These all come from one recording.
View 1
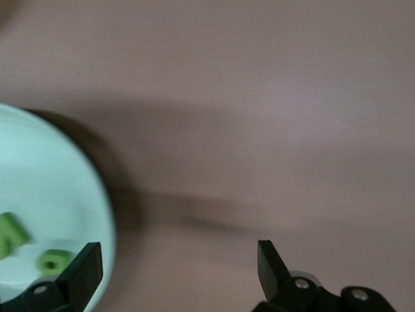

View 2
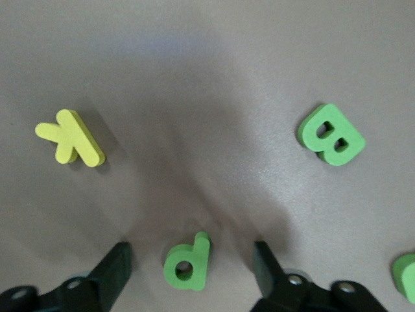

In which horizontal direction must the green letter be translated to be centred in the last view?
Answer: left
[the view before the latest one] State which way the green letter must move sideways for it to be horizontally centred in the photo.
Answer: right
